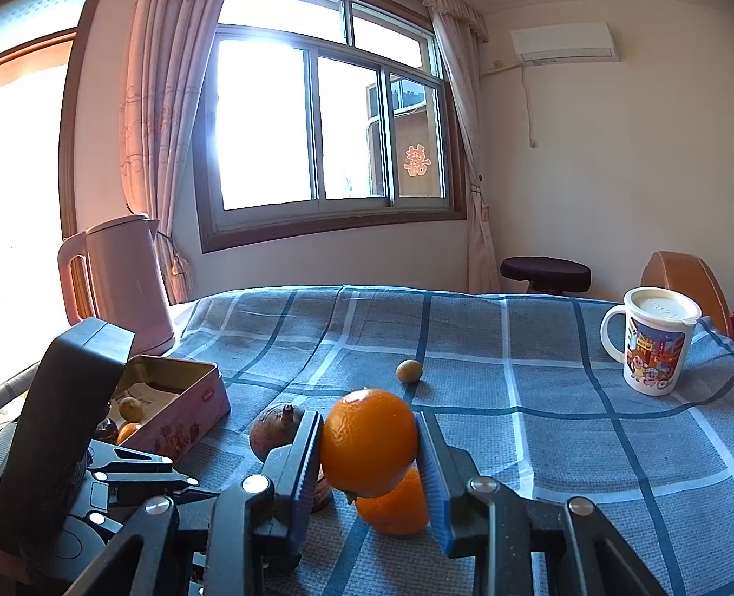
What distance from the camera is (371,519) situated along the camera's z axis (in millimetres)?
155

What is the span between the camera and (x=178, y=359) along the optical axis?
12.50 inches

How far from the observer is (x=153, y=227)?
46.8 centimetres

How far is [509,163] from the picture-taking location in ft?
7.423

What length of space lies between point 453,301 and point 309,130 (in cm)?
141.2

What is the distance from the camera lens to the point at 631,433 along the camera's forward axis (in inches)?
8.17

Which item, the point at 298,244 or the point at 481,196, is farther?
the point at 481,196

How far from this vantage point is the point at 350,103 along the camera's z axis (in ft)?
5.450

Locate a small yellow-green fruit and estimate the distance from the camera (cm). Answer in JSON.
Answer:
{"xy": [408, 370], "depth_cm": 33.8}

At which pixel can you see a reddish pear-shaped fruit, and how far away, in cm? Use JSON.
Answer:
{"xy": [276, 433], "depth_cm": 21.0}

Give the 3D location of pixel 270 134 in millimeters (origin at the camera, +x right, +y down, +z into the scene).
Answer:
(-445, -776, 1380)

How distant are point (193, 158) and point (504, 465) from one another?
1345 millimetres

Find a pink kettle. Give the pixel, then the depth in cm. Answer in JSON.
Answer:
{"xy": [118, 280], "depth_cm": 41.3}

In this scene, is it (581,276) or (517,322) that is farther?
(581,276)

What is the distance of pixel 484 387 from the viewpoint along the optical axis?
317mm

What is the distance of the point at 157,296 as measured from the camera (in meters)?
0.467

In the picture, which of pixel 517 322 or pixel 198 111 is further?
pixel 198 111

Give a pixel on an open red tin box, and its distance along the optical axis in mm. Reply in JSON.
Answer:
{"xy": [178, 411], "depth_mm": 236}

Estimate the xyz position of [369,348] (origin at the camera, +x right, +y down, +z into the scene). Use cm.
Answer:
(0.4, 6.3, 41.2)

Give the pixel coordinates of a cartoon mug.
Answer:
(654, 340)

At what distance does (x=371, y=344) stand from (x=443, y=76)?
2425mm

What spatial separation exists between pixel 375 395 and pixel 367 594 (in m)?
0.117
